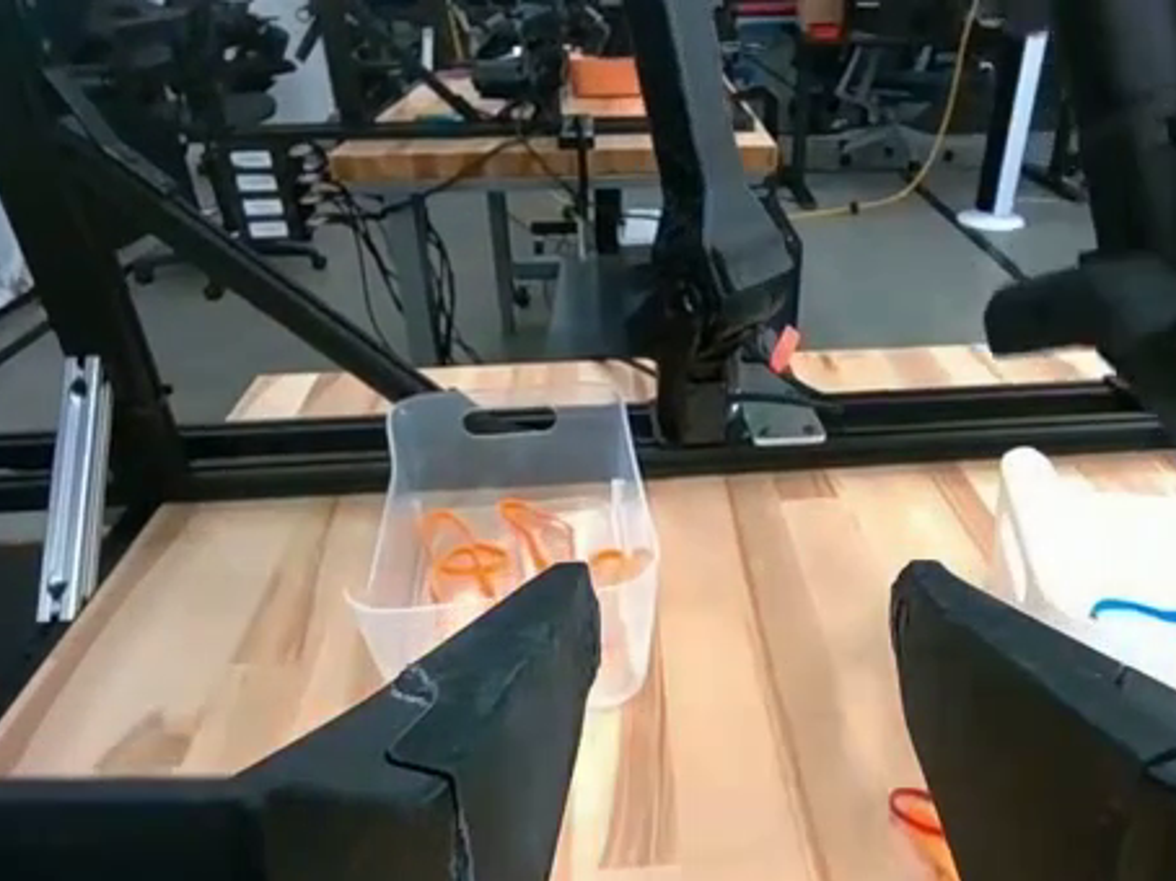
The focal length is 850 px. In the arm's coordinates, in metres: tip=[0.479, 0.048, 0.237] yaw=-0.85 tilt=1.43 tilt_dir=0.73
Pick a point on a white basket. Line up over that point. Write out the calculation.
White basket: pixel (529, 444)
Going straight down, the gripper lands: below the image
Gap right in the image ≈ -0.112 m
Gap up in the image ≈ 0.390 m
Image right, in the arm's axes = (cos(yaw), sin(yaw)) = (cos(-0.85), sin(-0.85)) = (0.660, -0.751)
Image up, in the arm's axes = (-sin(yaw), cos(yaw)) = (0.751, 0.660)
Move = gap right · image right + gap up · image up = -0.112 · (0.660, -0.751) + 0.390 · (0.751, 0.660) = (0.219, 0.342) m
Goal = tip + move = (0.479, 0.048) + (0.219, 0.342) = (0.698, 0.390) m
Length of the move = √(0.219² + 0.342²) = 0.406 m
Already lined up (within 0.02 m)? 0.406 ≥ 0.02, so no
